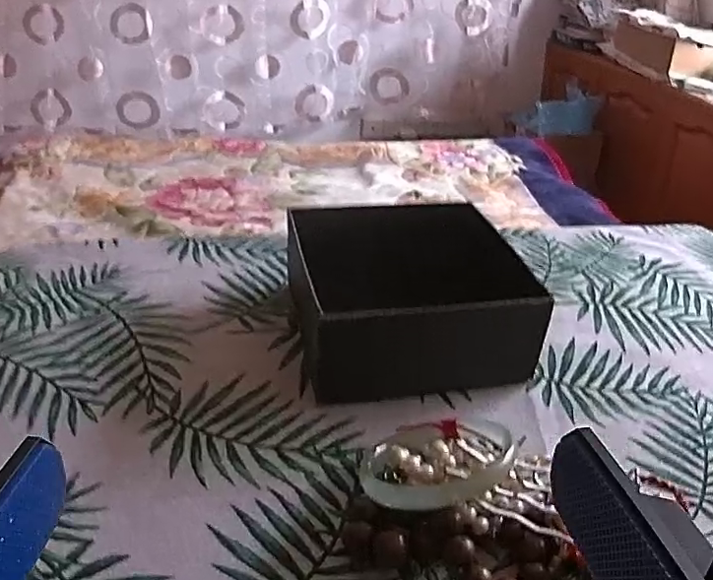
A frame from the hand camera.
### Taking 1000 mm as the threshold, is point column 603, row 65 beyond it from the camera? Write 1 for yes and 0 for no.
1

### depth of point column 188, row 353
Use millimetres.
Depth: 345 mm.

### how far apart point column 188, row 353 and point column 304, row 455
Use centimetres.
Straight line: 10.4 cm.

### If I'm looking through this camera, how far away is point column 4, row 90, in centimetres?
Around 186.5 cm.

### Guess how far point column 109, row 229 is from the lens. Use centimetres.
Roughly 107.1 cm.

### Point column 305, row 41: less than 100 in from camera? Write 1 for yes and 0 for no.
1

